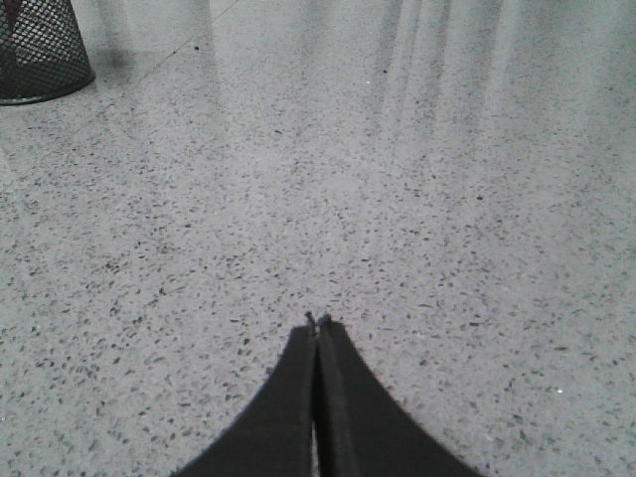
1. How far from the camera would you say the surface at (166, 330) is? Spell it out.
Seventeen centimetres.
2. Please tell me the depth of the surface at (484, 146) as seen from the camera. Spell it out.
Twenty-eight centimetres.
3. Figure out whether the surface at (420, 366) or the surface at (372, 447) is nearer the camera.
The surface at (372, 447).
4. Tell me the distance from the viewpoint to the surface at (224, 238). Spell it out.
Twenty-two centimetres.
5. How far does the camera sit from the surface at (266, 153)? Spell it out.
Twenty-eight centimetres.
